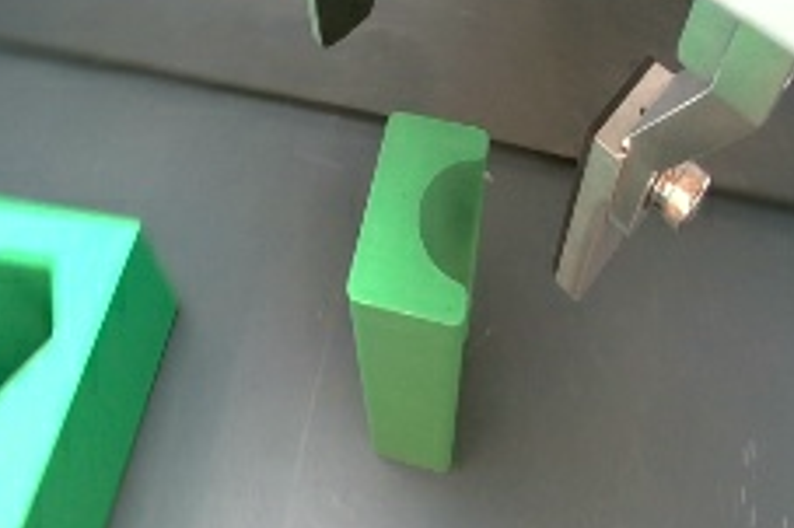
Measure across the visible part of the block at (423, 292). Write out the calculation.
Real span ≈ 3.5 cm
Edge pixels: (351, 283), (469, 298)
Span in pixels = √((469 - 351)² + (298 - 283)²) = 119 px
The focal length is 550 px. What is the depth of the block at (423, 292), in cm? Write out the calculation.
Depth = focal length · real span / span in pixels = 550 · 3.5 / 119 = 16.2 cm
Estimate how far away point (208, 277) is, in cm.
28.0
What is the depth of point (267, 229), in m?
0.294
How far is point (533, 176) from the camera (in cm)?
31.2
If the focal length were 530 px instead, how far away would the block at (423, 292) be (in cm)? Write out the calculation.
Depth = focal length · real span / span in pixels = 530 · 3.5 / 119 = 15.6 cm
